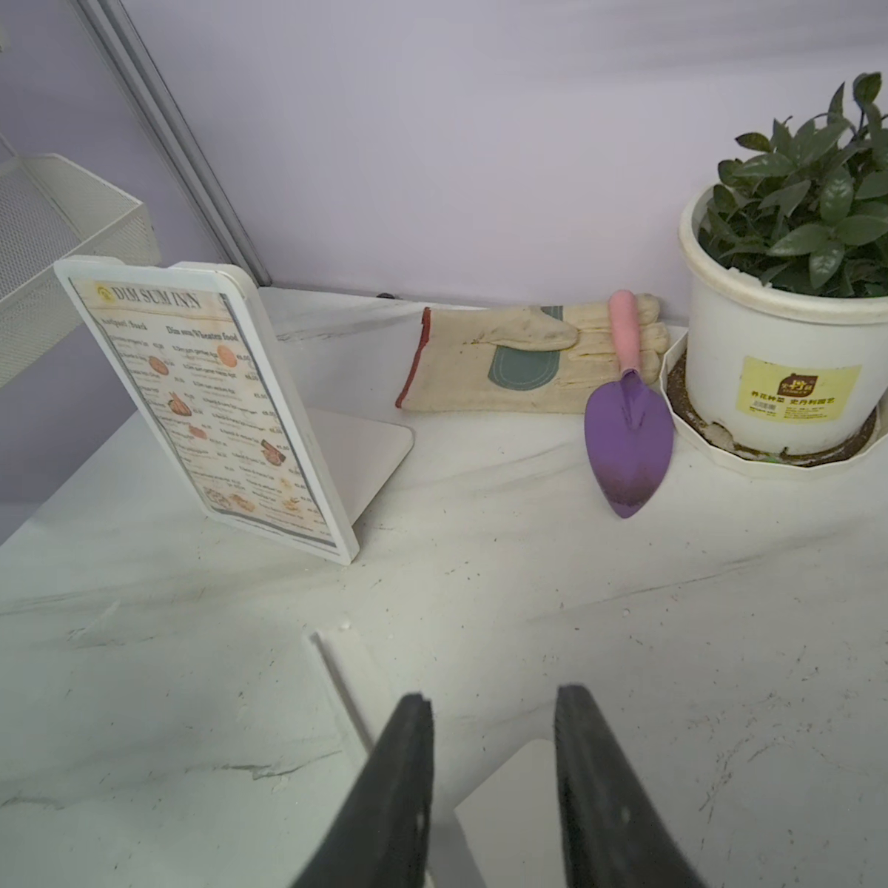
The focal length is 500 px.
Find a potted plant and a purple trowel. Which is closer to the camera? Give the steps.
Potted plant: at (834, 238), depth ≈ 24.4 cm
Purple trowel: at (627, 411), depth ≈ 38.6 cm
Depths: 24.4 < 38.6
Answer: potted plant
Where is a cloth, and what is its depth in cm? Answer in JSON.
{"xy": [528, 359], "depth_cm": 47.9}
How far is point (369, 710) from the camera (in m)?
0.318
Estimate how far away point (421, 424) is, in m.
0.468
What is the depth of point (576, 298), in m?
0.537
